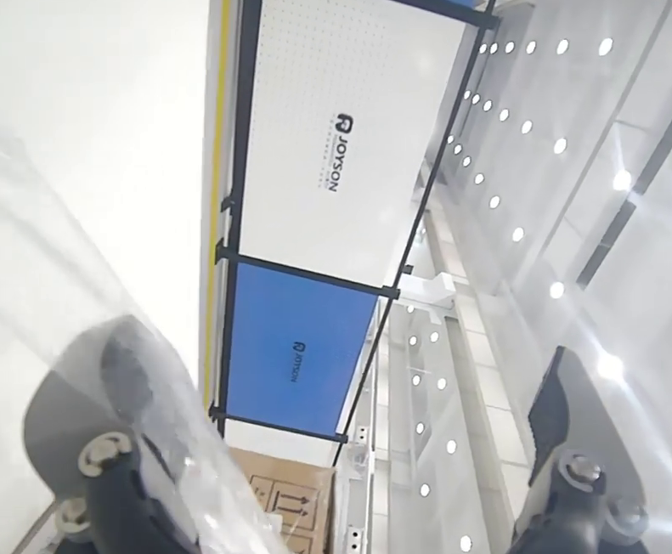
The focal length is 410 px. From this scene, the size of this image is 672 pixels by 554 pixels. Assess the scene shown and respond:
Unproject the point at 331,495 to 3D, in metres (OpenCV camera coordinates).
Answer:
(-0.003, 0.153, 0.267)

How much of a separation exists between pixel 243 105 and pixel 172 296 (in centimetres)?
207.0

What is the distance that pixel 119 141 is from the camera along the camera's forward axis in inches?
8.96

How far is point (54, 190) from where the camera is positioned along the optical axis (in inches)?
7.29

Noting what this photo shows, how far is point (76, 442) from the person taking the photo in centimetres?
7.7

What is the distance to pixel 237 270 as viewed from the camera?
2647 millimetres

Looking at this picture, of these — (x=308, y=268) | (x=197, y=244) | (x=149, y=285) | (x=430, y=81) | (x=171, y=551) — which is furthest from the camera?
(x=308, y=268)

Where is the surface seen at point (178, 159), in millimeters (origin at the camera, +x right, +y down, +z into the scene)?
(-112, -84, 303)

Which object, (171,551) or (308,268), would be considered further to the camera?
(308,268)

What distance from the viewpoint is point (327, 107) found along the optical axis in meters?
2.14

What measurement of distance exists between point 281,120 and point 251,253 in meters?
0.80

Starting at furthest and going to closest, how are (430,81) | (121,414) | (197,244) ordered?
(430,81), (197,244), (121,414)

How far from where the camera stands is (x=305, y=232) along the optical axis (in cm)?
247.6

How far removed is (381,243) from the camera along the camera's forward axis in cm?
246.5

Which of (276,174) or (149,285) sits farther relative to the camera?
(276,174)

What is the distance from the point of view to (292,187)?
235.9 centimetres

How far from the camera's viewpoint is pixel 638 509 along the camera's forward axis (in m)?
0.07

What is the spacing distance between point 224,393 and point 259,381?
0.35m

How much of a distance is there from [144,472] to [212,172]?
232.7 cm

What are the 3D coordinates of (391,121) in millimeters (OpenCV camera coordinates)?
(280, -781, 2136)

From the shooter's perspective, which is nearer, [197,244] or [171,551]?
[171,551]

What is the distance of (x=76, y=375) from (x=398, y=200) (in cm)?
232.9
